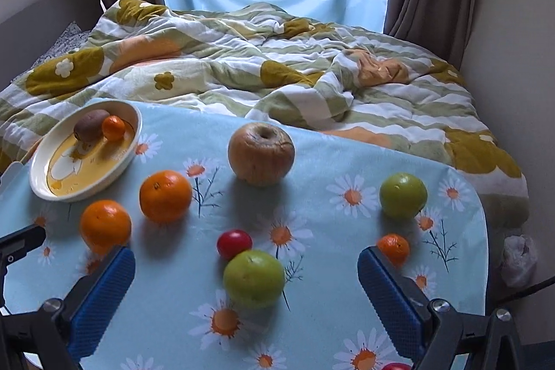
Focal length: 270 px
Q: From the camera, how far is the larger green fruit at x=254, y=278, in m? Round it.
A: 0.20 meters
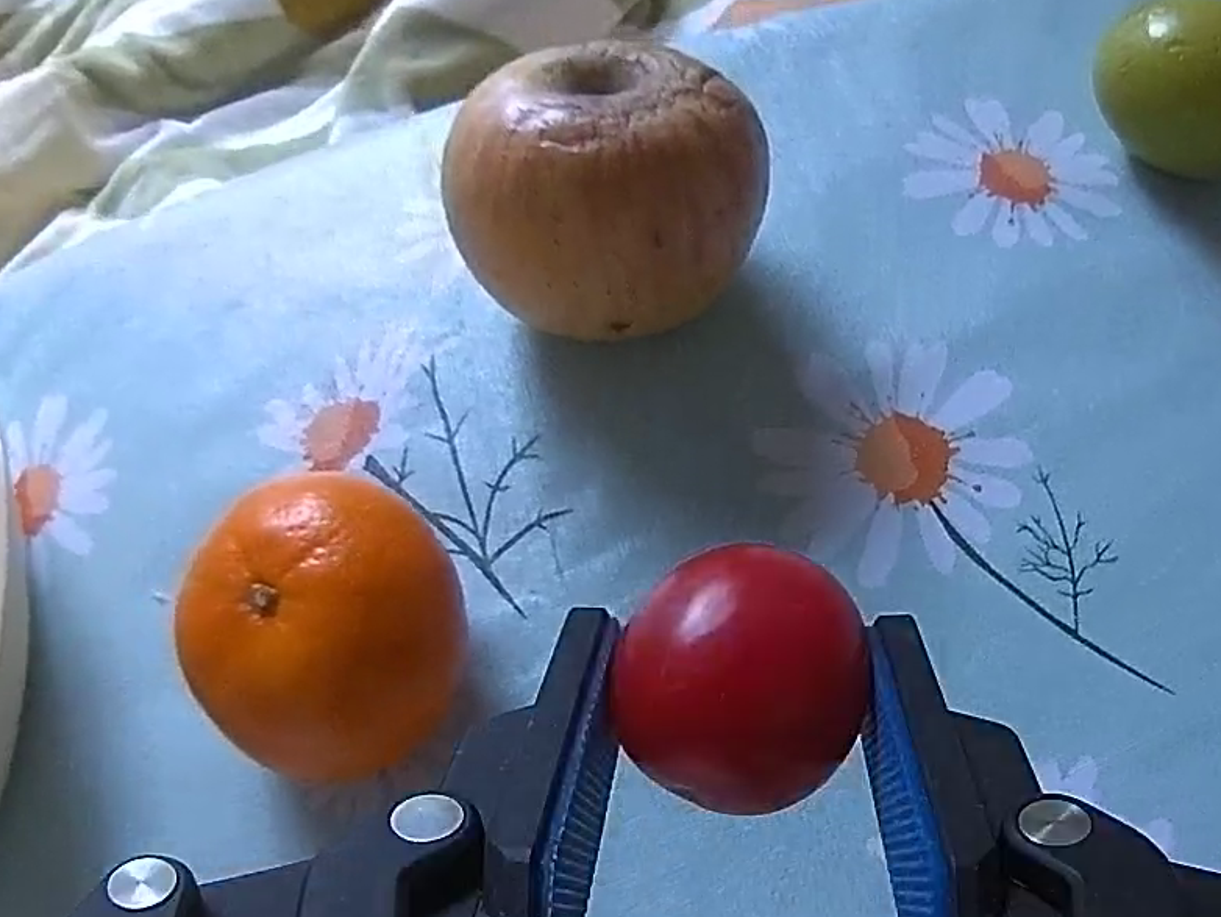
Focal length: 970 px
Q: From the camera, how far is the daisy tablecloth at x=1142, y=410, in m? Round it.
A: 0.22 meters
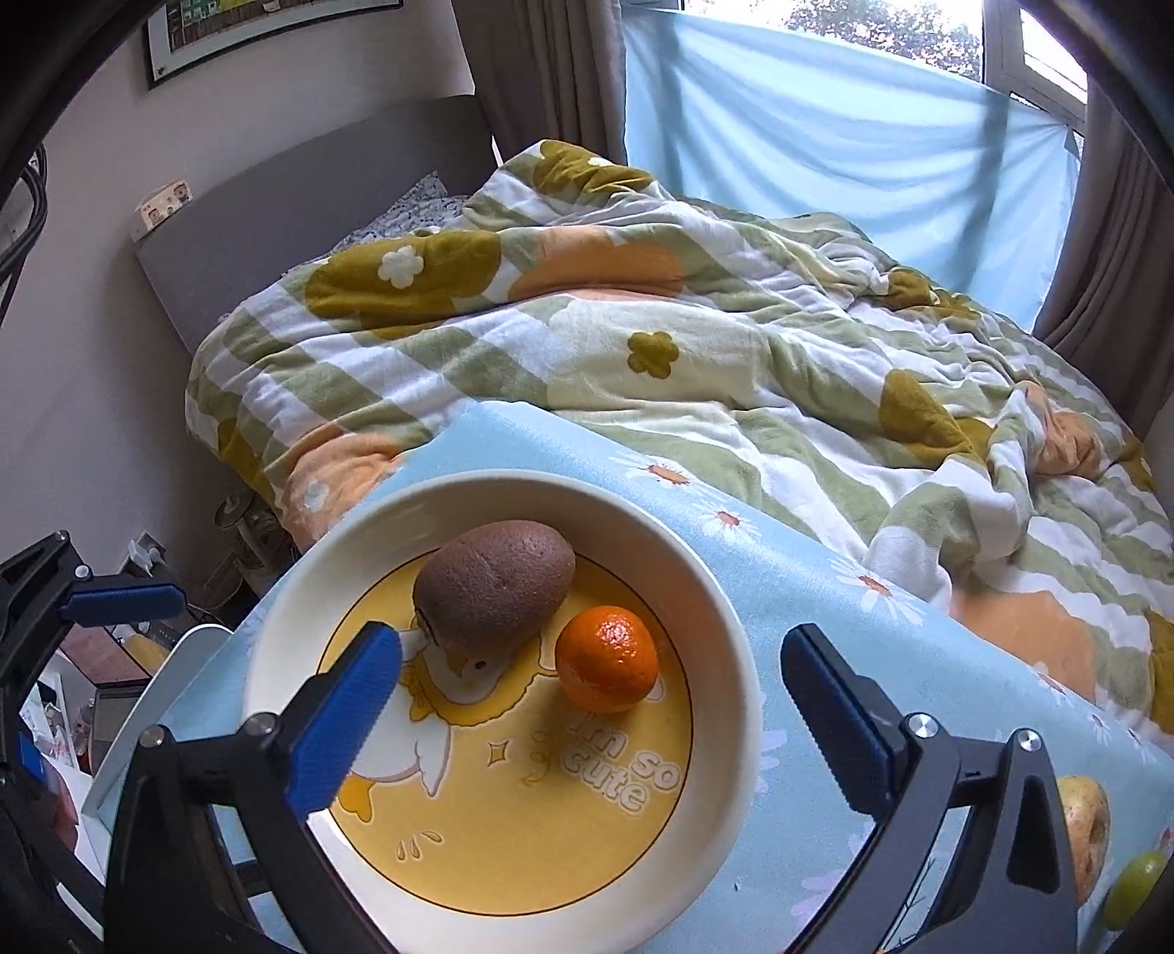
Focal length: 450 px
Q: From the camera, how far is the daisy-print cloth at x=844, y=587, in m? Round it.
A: 0.18 meters
